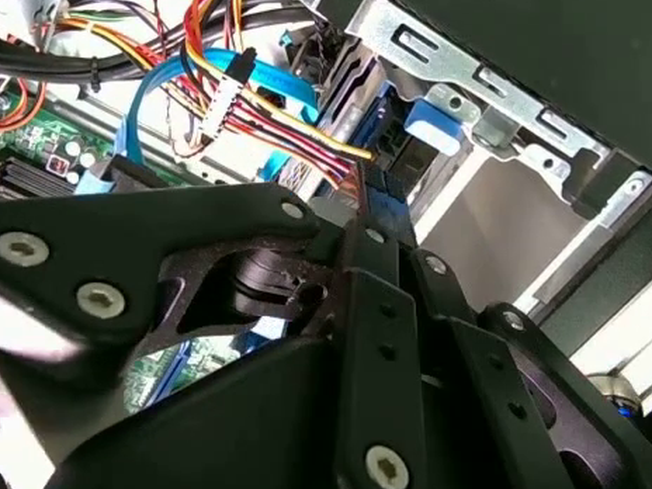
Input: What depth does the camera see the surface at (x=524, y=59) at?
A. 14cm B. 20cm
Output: A
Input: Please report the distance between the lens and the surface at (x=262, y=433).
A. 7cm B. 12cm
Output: A
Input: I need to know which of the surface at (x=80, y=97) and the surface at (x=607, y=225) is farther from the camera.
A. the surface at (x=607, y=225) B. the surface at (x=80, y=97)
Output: B
